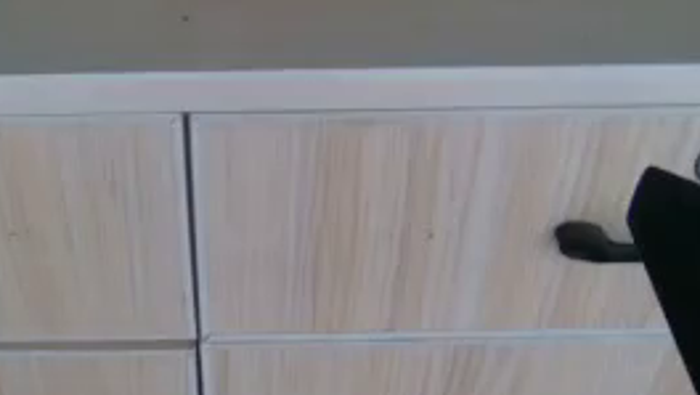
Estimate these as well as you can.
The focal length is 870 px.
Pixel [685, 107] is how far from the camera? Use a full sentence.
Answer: The camera is separated from pixel [685, 107] by 36.6cm.
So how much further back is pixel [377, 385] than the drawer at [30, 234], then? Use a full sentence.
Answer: Along the depth axis, pixel [377, 385] lies beyond the drawer at [30, 234] by 9.2cm.
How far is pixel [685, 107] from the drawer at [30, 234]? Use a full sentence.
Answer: The drawer at [30, 234] lies at a distance from pixel [685, 107] of about 27.7cm.
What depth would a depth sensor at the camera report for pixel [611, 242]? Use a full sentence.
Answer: In camera coordinates, pixel [611, 242] has a depth of 39.9cm.
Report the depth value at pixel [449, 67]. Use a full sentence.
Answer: In this image, the depth of pixel [449, 67] is roughly 34.5cm.
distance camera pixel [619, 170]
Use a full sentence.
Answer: Pixel [619, 170] sits 38.3cm from the camera.
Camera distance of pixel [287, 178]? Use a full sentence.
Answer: The range from the camera to pixel [287, 178] is 36.4cm.
